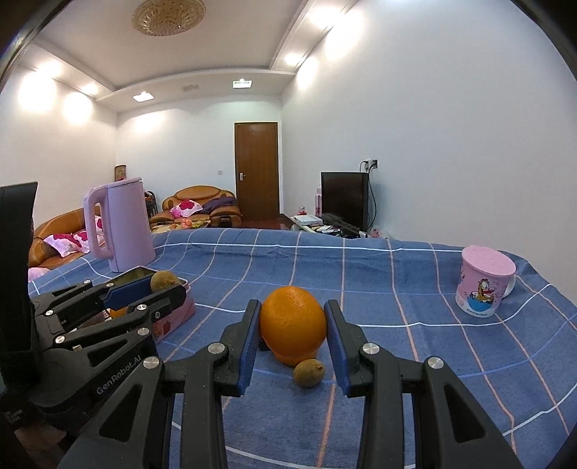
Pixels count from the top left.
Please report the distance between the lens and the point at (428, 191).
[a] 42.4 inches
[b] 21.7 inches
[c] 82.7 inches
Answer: a
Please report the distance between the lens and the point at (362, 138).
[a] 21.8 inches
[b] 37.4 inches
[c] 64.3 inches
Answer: c
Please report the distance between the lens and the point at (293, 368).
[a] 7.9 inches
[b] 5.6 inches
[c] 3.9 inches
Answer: a
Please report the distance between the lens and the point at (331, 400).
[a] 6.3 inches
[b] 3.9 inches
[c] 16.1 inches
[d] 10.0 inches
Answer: a
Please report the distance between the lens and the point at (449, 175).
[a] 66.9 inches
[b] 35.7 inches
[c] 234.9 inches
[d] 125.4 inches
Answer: b
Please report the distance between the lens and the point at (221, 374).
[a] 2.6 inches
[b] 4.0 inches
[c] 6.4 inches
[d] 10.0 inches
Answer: a
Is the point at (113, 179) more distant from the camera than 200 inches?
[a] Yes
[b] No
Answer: b
